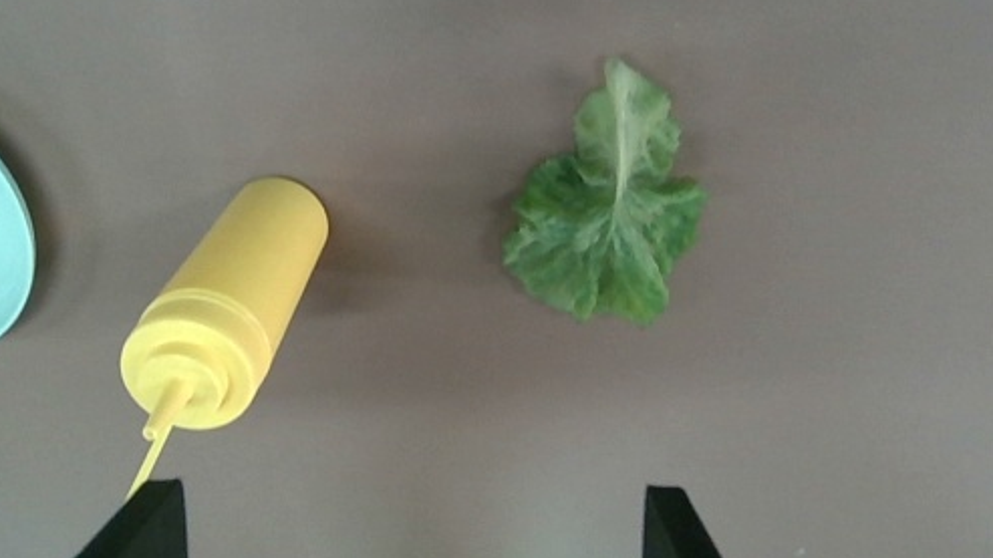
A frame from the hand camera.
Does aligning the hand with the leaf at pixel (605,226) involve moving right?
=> yes
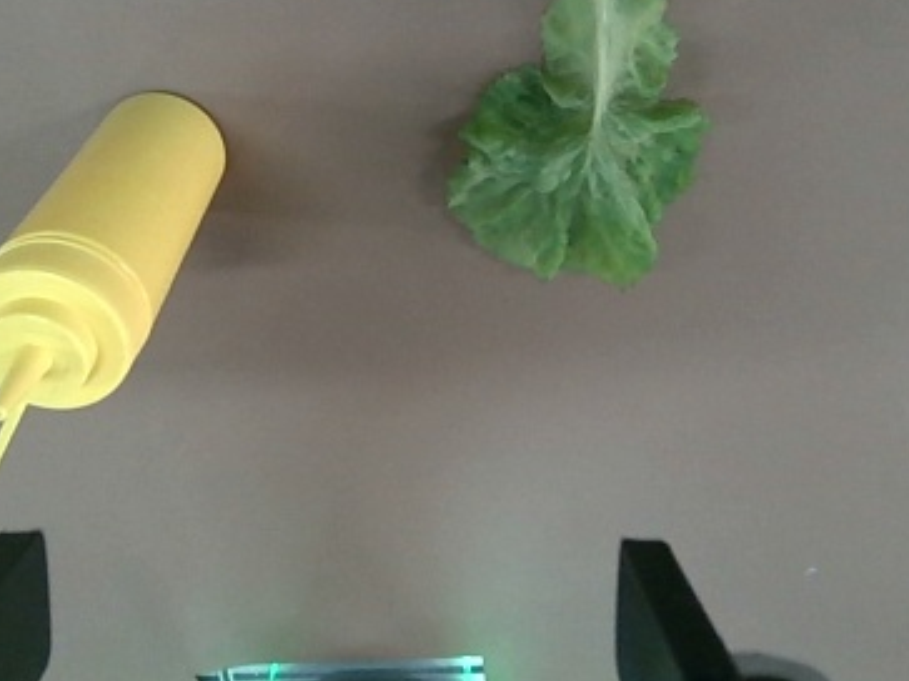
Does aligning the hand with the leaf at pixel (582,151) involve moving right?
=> yes
